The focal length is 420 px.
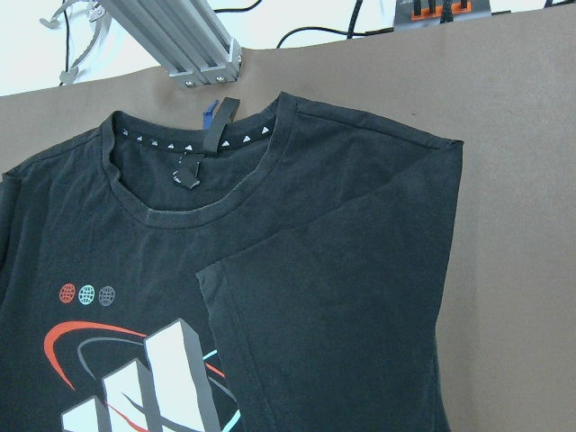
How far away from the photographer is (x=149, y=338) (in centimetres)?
34.8

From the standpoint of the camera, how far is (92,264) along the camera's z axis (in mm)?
390

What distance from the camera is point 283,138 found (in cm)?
35.4

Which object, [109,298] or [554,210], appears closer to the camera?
[554,210]

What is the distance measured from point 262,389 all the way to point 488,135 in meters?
0.25

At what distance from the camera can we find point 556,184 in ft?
0.93

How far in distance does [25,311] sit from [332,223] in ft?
1.00

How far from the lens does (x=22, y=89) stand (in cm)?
66.7

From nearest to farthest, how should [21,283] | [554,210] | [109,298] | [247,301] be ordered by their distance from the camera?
[554,210] → [247,301] → [109,298] → [21,283]

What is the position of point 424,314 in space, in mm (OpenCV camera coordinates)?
(91, 67, 279)

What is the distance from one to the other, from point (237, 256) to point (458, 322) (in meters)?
0.17

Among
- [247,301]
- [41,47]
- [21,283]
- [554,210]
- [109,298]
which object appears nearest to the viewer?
[554,210]

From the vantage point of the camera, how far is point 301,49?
1.250ft

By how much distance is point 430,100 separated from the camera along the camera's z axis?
1.084 feet

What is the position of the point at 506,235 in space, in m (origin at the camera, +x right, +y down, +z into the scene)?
(0.149, 0.014, 0.285)

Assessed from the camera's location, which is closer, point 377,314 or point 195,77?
point 377,314

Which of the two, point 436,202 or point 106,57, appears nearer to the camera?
point 436,202

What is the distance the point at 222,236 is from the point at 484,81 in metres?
0.24

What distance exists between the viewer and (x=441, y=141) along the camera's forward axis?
0.31 meters

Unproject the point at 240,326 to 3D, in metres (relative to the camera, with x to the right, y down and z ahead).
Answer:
(-0.038, 0.087, 0.323)

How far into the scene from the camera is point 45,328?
0.38m

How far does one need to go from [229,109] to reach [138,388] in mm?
252

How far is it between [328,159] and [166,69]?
17.5 centimetres
